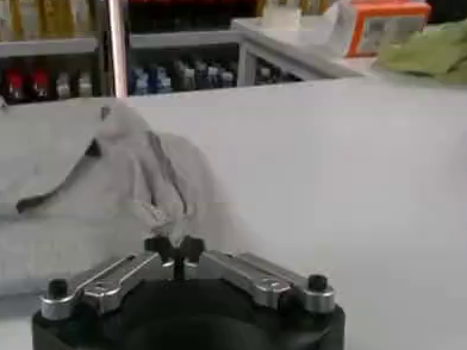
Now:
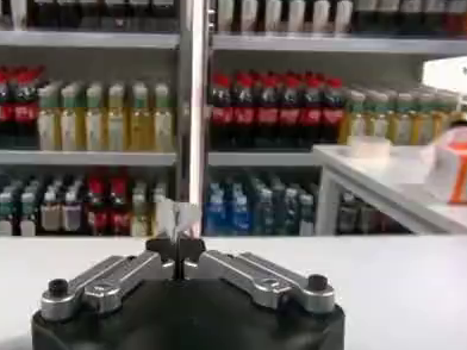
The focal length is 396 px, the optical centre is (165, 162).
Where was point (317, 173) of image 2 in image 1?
[236, 50]
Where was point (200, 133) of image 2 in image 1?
[120, 17]
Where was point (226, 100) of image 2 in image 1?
out of view
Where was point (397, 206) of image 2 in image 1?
[305, 66]
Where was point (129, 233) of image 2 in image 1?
hidden
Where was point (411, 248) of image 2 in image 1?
[313, 90]
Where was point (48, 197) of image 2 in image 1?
out of view
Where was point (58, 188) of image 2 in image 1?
out of view
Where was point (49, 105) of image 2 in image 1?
out of view
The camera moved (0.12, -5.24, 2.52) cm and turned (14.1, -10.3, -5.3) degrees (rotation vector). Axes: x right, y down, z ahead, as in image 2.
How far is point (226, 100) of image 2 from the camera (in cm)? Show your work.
Match in image 1: out of view, so can't triangulate
Depth by eye ≈ 122.9 cm
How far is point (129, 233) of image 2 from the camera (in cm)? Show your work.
Match in image 1: hidden, so can't triangulate
Depth by eye ≈ 129.1 cm
